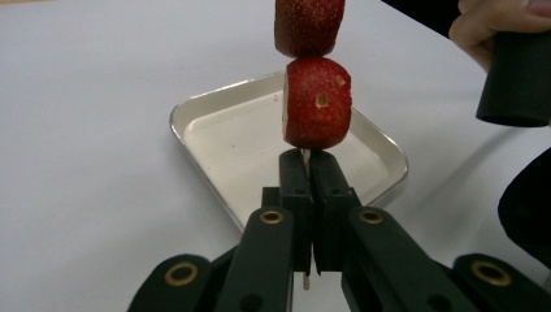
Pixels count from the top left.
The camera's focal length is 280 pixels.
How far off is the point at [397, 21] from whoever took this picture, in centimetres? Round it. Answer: About 47 cm from the camera.
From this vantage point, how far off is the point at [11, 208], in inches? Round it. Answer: It's roughly 7 in from the lens.
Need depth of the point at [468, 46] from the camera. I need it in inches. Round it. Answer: Close to 6 in.
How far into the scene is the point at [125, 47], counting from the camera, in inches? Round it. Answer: About 11 in.
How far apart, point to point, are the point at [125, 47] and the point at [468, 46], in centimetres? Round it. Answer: My estimate is 30 cm.
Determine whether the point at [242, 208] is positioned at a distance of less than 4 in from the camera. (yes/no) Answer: no
